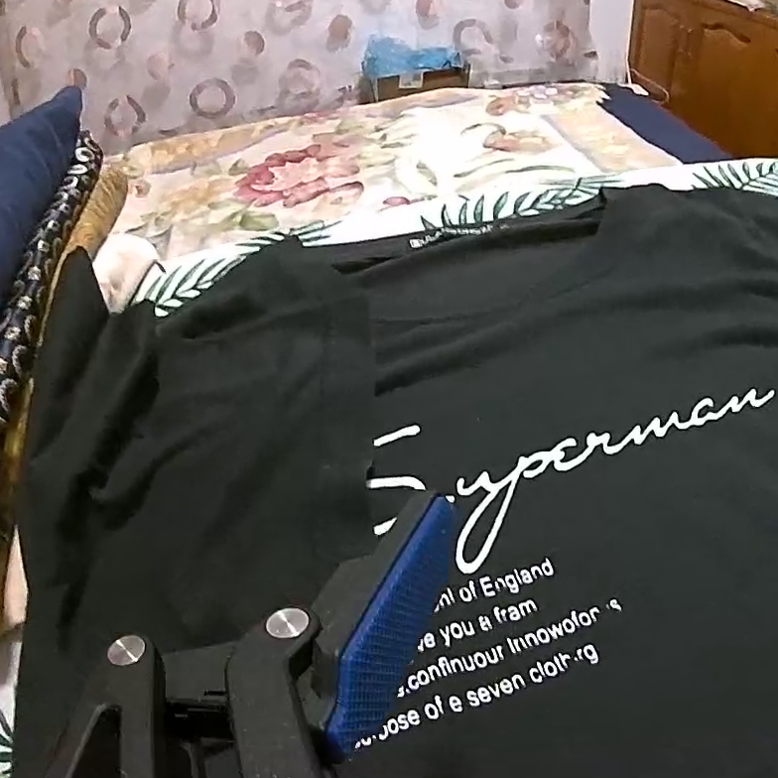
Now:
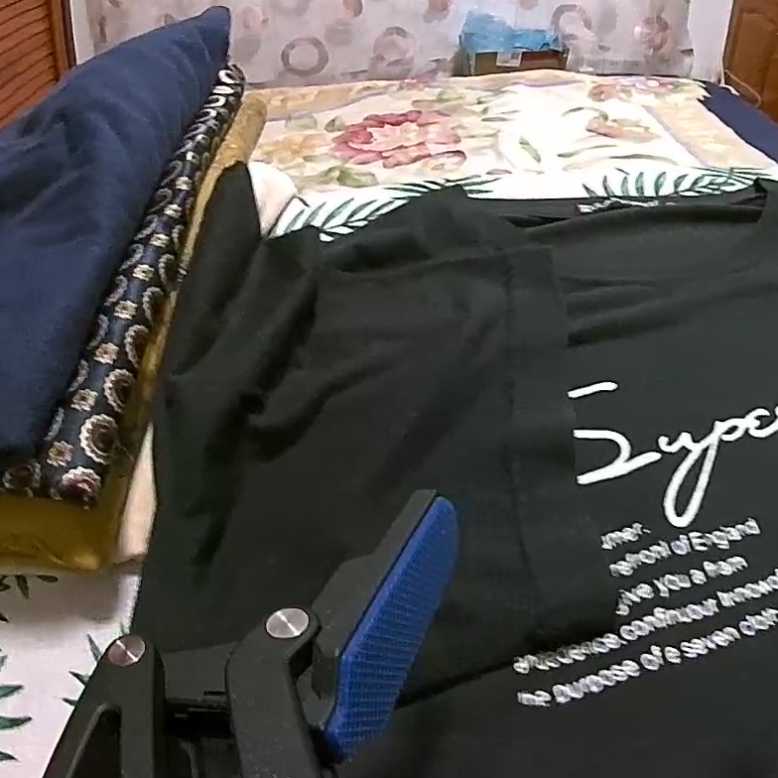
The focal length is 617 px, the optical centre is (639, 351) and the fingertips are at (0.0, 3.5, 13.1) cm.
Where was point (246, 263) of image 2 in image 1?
[92, 343]
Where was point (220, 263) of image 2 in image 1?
[65, 349]
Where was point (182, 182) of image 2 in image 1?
[33, 272]
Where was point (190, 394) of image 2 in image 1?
[42, 476]
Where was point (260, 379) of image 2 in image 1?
[101, 456]
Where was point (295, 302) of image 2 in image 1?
[129, 379]
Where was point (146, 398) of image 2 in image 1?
[12, 480]
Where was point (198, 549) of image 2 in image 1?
[60, 615]
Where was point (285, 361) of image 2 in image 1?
[125, 435]
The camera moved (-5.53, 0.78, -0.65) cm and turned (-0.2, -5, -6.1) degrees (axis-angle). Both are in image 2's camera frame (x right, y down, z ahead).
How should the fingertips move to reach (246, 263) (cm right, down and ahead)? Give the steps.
Match in image 1: (92, 343)
Lens distortion: too large to triangulate
Depth by eye: about 20.4 cm
Right of the camera: about -15.4 cm
Down from the camera: about -3.5 cm
From the fingertips = (right, down, depth) - fingertips = (-15.4, -3.5, 20.4) - (0.0, 3.5, 13.1) = (-15.4, -7.0, 7.3) cm
Between the fingers? no
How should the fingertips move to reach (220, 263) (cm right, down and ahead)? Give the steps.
Match in image 1: (65, 349)
Lens distortion: too large to triangulate
Depth by eye: about 19.0 cm
Right of the camera: about -15.7 cm
Down from the camera: about -3.3 cm
From the fingertips = (right, down, depth) - fingertips = (-15.7, -3.3, 19.0) - (0.0, 3.5, 13.1) = (-15.7, -6.8, 5.9) cm
Between the fingers? no
